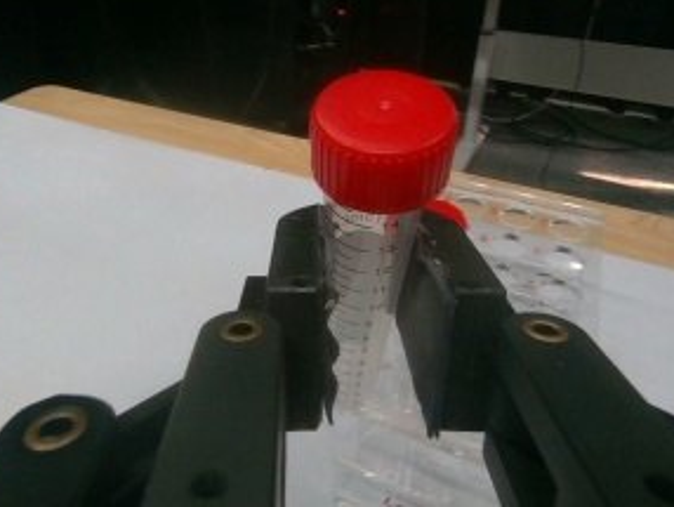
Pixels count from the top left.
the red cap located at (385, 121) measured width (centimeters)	1.7
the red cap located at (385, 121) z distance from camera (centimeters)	6.1
